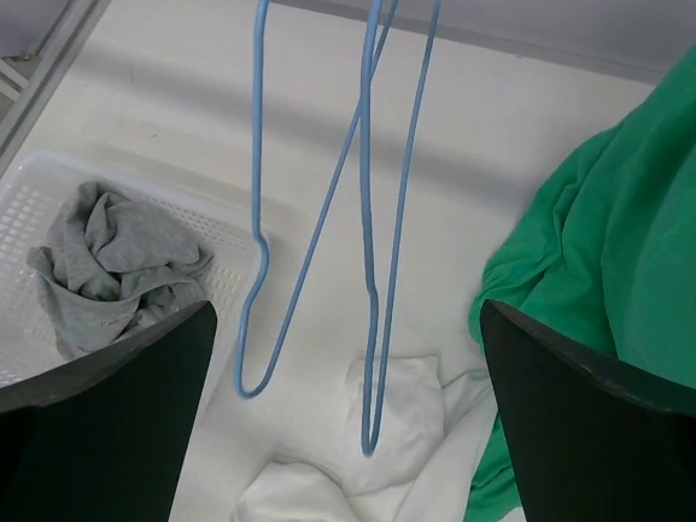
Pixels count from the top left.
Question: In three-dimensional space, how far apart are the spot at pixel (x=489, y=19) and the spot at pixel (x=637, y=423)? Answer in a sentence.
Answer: The straight-line distance between the spot at pixel (x=489, y=19) and the spot at pixel (x=637, y=423) is 655 millimetres.

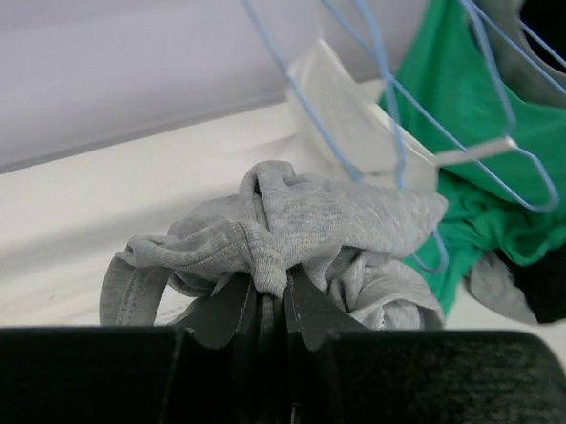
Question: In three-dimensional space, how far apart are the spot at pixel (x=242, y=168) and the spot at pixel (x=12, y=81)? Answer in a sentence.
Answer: The straight-line distance between the spot at pixel (x=242, y=168) and the spot at pixel (x=12, y=81) is 374 millimetres.

